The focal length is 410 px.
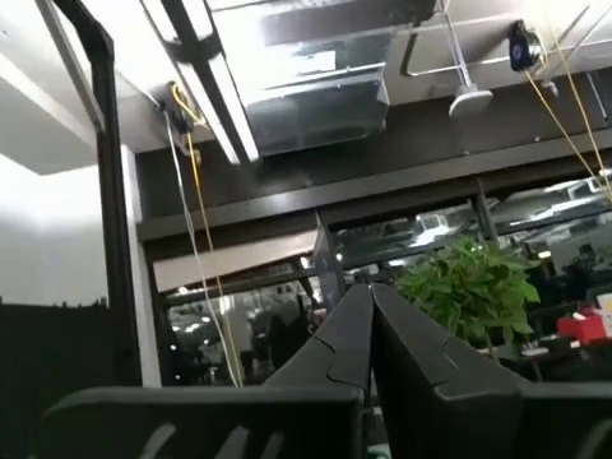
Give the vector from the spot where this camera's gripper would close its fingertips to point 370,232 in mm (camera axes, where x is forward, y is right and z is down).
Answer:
(4067, 643, 14)

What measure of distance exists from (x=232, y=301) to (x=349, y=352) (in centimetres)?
408.9

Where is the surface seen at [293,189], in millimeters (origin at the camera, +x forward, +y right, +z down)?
(4079, -109, -392)

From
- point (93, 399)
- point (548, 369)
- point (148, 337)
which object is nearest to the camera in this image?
point (93, 399)

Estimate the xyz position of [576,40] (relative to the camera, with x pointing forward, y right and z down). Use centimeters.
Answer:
(374.9, 258.9, -181.2)

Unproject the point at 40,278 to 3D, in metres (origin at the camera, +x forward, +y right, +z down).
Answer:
(3.510, -2.162, 0.401)

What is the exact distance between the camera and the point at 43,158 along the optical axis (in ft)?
11.872

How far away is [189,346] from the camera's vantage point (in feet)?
13.047

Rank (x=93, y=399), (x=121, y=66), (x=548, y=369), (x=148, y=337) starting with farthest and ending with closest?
(x=148, y=337), (x=548, y=369), (x=121, y=66), (x=93, y=399)

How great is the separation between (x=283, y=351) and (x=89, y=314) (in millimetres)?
1708

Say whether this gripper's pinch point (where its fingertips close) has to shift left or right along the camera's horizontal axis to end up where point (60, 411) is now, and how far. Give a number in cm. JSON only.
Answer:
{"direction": "left", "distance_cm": 3.9}

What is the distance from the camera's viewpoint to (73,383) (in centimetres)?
326.1

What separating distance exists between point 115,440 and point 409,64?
13.727 ft

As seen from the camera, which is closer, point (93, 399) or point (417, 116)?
point (93, 399)

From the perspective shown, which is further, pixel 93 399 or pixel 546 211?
pixel 546 211

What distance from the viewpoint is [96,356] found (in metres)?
3.522

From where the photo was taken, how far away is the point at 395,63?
375.0 centimetres

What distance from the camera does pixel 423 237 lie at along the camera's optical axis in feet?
13.602

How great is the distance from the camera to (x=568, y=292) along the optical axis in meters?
3.884

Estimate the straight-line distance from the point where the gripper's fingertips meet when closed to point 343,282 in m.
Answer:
1.221

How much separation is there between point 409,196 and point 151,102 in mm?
2498

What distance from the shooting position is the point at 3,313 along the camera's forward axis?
10.035 ft

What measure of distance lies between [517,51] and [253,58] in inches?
98.11

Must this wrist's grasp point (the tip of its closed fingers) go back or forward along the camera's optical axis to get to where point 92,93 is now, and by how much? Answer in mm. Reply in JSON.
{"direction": "forward", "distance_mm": 753}

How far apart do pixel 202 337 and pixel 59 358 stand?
1156mm

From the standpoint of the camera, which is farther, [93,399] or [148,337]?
[148,337]

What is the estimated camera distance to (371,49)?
9.351ft
